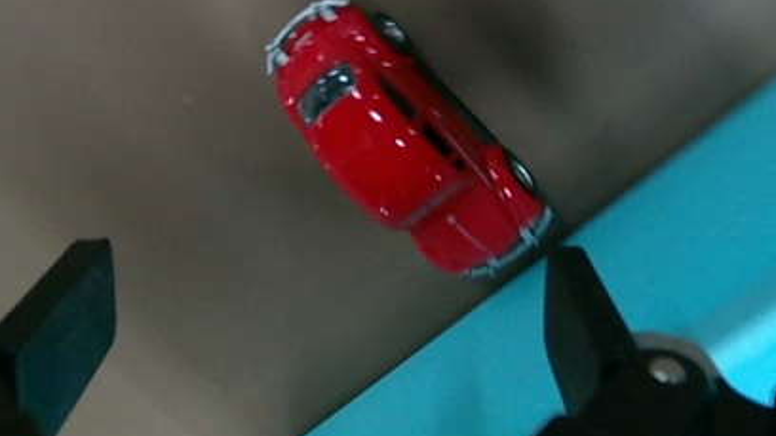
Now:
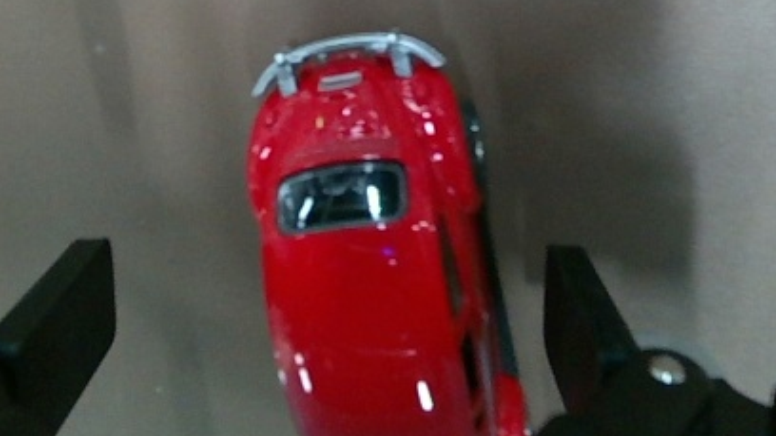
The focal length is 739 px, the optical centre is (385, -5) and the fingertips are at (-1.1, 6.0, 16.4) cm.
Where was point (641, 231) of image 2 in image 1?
[527, 42]
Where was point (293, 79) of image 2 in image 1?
[282, 52]
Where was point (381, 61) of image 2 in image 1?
[318, 19]
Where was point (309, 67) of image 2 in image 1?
[287, 42]
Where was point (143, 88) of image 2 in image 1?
[219, 110]
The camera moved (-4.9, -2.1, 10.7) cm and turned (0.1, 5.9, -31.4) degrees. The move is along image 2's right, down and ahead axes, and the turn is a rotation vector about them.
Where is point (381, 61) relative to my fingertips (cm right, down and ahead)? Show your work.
Match in image 1: (318, 19)
Lens distortion: small
Without the rotation = (318, 19) rotated by (-0.1, -5.9, 31.4) degrees = (241, -39)
Shift in x = 241 − 381 = -140 px
Pixels from centre = 241 − 385 = -144 px
Depth = (focal length × move right − pixels from centre × move ahead) / shift = (739 × (-4.9) − (-144) × 10.7) / (-140) = (-3621.1 − (-1540.8)) / (-140) = -2080.3 / (-140) = 14.9 cm
Right of the camera = (x − centre x) × depth / focal length = (381 − 385) × 14.9 / 739 = -0.1 cm
Down from the camera = (y − centre y) × depth / focal length = (61 − (-5)) × 14.9 / 739 = 1.3 cm
From the fingertips = (right, down, depth) − fingertips = (-0.1, 1.3, 14.9) − (-1.1, 6.0, 16.4) = (1.0, -4.7, -1.5) cm
Between the fingers? no
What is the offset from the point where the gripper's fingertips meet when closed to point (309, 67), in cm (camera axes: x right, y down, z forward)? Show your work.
Match in image 1: (287, 42)
Lens distortion: small
Without the rotation = (287, 42) rotated by (-0.1, -5.9, 31.4) degrees = (201, -36)
Shift in x = 201 − 309 = -108 px
Pixels from centre = 201 − 385 = -184 px
Depth = (focal length × move right − pixels from centre × move ahead) / shift = (739 × (-4.9) − (-184) × 10.7) / (-108) = (-3621.1 − (-1968.8)) / (-108) = -1652.3 / (-108) = 15.3 cm
Right of the camera = (x − centre x) × depth / focal length = (309 − 385) × 15.3 / 739 = -1.6 cm
Down from the camera = (y − centre y) × depth / focal length = (67 − (-5)) × 15.3 / 739 = 1.5 cm
From the fingertips = (right, down, depth) − fingertips = (-1.6, 1.5, 15.3) − (-1.1, 6.0, 16.4) = (-0.5, -4.5, -1.1) cm
Between the fingers? no
